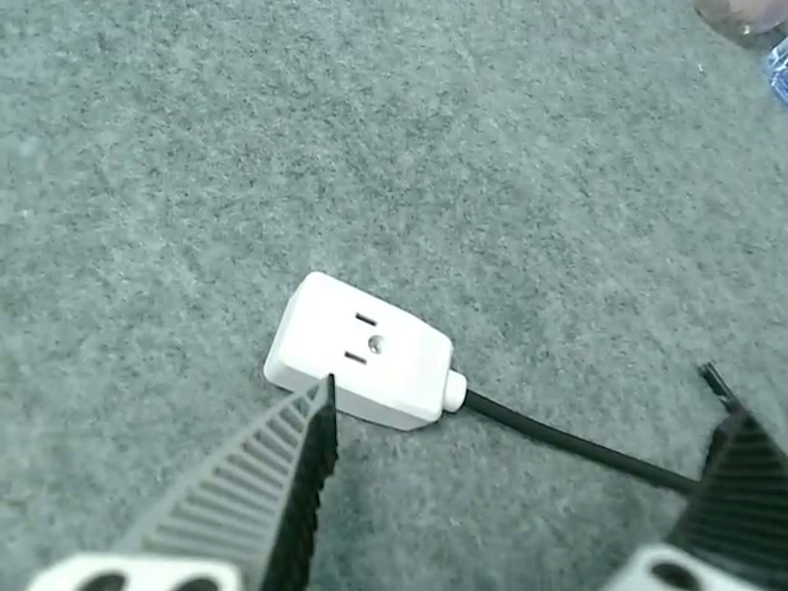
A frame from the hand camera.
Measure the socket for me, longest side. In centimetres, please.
5.7 cm
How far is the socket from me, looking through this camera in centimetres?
15.4 cm
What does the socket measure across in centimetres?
3.3 cm
